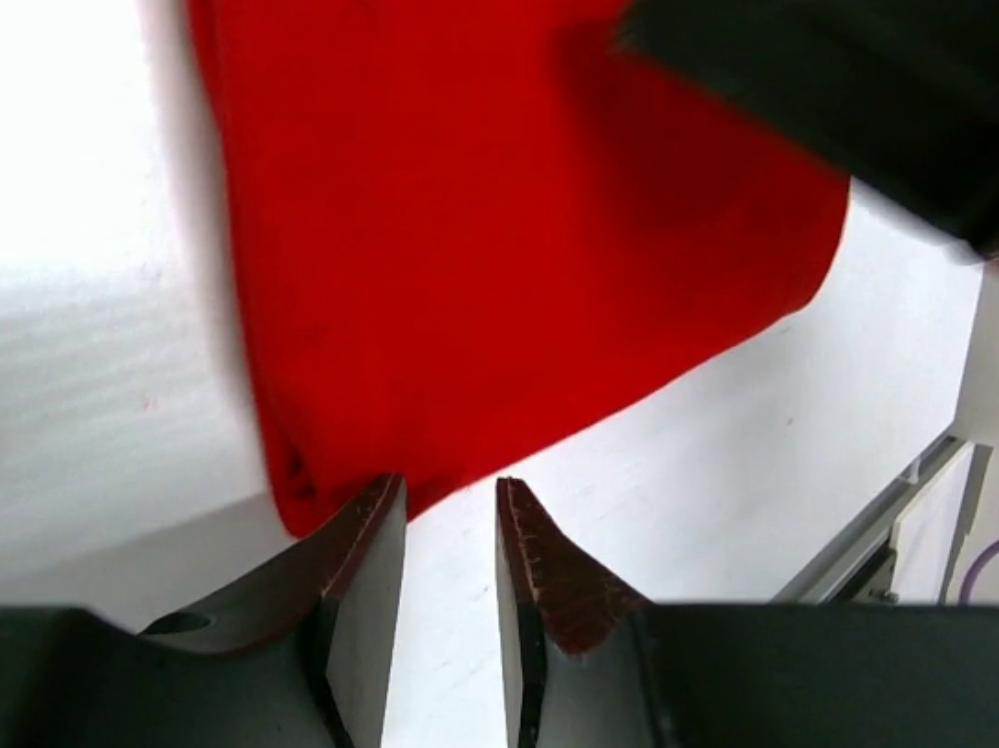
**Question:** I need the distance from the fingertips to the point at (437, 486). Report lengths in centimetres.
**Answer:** I estimate 3.7 cm.

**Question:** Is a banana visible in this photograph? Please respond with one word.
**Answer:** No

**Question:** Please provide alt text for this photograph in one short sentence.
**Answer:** A piece of cloth lies on a pale surface in front of a pair of gripper jaws.

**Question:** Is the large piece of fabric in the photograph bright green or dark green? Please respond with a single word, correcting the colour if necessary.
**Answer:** Red

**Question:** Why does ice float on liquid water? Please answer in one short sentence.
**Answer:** Ice floats because it is less dense than liquid water.

